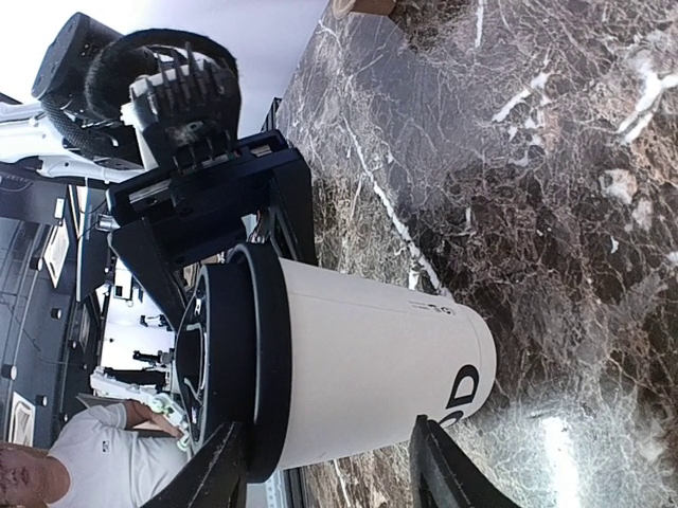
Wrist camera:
1. Going by depth from the camera, is pixel (492, 209) the nearer one relative to pixel (91, 248)? Return a boolean.
true
2. What's the depth of pixel (95, 213) in this frame? Roughly is fine. Spell it out.
eighty-four centimetres
3. Check which of pixel (578, 469) and pixel (476, 111) is farther from the camera.
pixel (476, 111)
4. From the camera, how far is pixel (501, 485)? Roughly is fine. Spell it out.
thirteen centimetres
5. Pixel (249, 169) is how far from the camera? Roughly is fine. Spell it out.
seventeen centimetres
